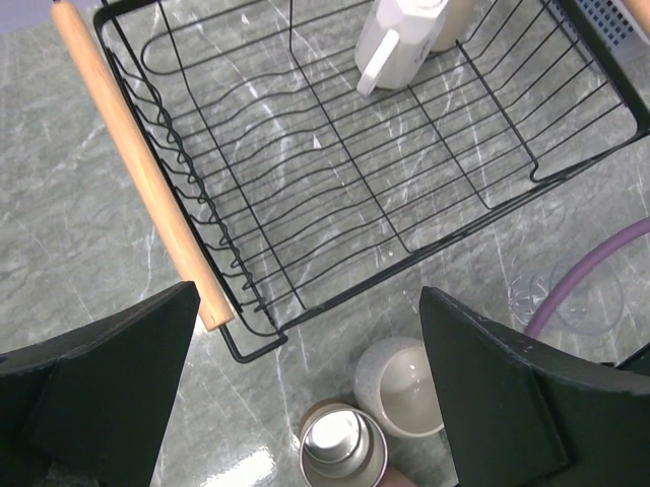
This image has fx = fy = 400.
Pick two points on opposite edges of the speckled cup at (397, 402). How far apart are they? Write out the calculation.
Actual span ≈ 8.9 cm
Edges: (382, 340), (406, 438)
Span in pixels = √((406 - 382)² + (438 - 340)²) = 101 px
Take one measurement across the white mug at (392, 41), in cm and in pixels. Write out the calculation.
Actual span ≈ 7.6 cm
Edges: (363, 29), (425, 56)
Span in pixels = √((425 - 363)² + (56 - 29)²) = 68 px
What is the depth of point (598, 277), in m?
0.50
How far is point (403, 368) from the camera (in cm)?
43.6
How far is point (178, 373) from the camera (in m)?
0.13
